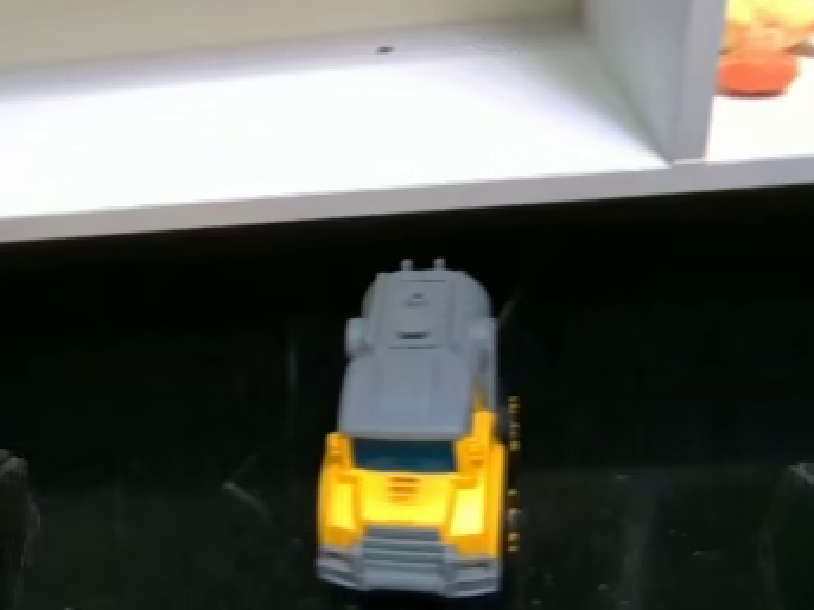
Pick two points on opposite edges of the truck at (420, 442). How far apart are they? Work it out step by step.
Real size: about 11.2 cm
Edge pixels: (415, 591), (426, 268)
Apparent size = sqrt((426 - 415)^2 + (591 - 268)^2) = 323 px
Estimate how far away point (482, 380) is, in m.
0.257
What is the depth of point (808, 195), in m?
0.452
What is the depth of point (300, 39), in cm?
46.7
